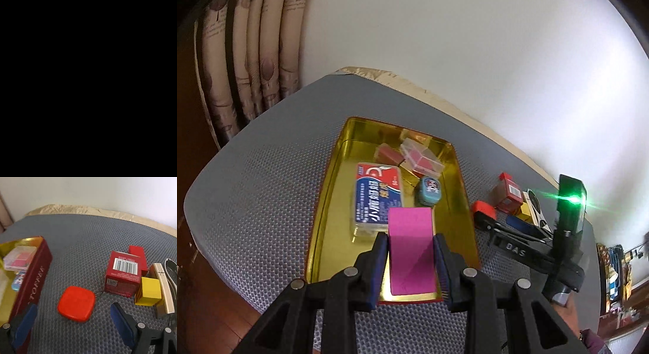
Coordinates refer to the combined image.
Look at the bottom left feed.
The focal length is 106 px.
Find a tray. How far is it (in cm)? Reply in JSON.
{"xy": [38, 278], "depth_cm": 15.9}
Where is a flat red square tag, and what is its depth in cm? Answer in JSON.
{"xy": [76, 306], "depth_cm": 12.3}
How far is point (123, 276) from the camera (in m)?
0.110
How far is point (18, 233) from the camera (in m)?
0.334
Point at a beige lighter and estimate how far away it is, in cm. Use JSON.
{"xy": [163, 287], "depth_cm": 10.0}
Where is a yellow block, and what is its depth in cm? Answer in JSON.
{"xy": [149, 291], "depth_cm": 10.4}
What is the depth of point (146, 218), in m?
0.281
